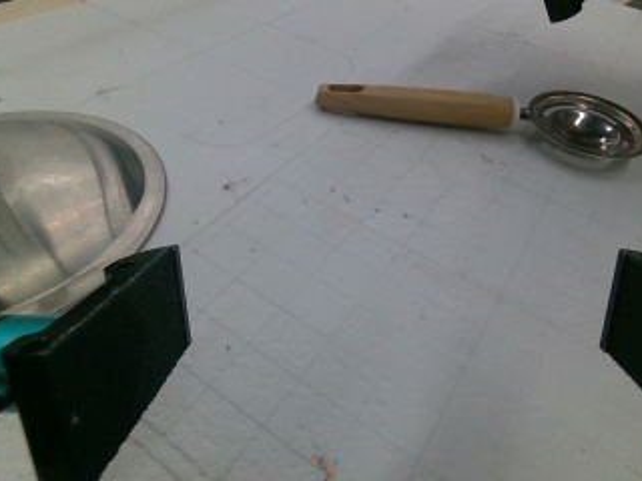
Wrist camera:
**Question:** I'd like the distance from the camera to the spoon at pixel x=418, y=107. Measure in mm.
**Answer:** 265 mm

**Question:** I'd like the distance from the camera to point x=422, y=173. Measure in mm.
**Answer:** 242 mm

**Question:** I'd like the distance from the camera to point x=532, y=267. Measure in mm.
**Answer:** 198 mm

